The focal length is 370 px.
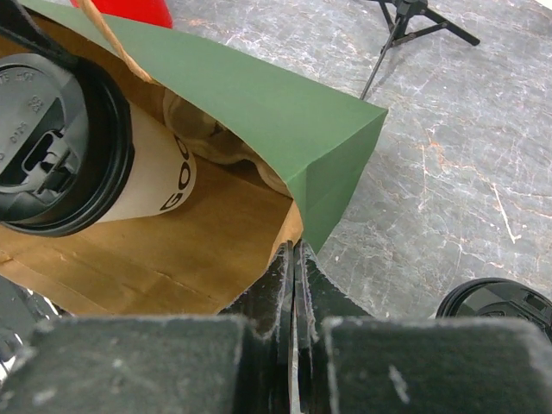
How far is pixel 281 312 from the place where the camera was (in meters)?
0.080

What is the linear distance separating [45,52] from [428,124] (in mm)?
395

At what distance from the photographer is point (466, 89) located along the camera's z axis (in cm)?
45.1

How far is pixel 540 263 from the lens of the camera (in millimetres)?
362

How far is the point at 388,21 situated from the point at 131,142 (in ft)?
1.399

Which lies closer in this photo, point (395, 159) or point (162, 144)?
point (162, 144)

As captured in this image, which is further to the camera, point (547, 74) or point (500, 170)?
point (547, 74)

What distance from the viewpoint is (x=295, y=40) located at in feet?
1.631

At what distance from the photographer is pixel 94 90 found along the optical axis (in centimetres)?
17.2

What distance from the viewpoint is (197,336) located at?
3.4cm

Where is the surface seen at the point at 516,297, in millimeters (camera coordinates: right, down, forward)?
(160, 60, 237)

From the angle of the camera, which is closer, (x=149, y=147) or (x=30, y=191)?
(x=30, y=191)

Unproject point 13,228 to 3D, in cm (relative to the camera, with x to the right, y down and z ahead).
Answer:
(-12.0, 1.0, 17.7)

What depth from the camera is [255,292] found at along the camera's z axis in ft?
0.306

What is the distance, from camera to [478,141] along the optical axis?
42.1 centimetres

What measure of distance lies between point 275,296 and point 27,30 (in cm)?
12.7

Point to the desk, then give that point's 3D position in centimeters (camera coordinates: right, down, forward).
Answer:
(495, 129), at (26.1, -9.2, 42.6)

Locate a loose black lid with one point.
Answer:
[510,318]

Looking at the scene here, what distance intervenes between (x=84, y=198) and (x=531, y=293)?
27.1 cm
